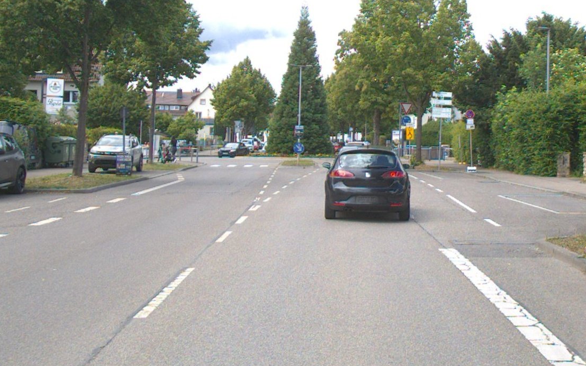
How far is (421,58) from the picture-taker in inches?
1868

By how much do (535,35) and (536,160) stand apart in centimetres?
681

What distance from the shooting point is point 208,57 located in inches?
1864

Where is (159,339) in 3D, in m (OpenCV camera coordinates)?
(-1.04, 1.17, 6.87)

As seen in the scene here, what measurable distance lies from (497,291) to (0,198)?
17.4 meters

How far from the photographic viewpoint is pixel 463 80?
150 feet

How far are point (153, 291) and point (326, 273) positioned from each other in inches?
85.9

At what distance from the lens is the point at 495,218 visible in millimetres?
17701

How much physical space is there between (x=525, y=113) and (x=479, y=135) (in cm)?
1049

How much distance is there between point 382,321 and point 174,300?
2.20 m

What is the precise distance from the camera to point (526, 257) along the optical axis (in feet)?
38.0

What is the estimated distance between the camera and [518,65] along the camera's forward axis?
39.7 m

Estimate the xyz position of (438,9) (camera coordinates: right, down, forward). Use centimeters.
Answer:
(778, -880, 4505)

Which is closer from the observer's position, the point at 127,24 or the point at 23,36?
the point at 23,36

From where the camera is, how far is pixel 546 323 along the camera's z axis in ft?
23.9

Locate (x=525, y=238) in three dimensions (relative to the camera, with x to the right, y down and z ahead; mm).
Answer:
(3773, 863, 13781)

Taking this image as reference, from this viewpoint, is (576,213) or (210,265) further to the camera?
(576,213)

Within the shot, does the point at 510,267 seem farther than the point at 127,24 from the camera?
No

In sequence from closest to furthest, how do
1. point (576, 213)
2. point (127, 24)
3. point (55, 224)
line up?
1. point (55, 224)
2. point (576, 213)
3. point (127, 24)

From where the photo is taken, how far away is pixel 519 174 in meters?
37.2

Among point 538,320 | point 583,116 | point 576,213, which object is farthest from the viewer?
point 583,116

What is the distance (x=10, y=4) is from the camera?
26.9m

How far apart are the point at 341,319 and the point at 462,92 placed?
40224 millimetres
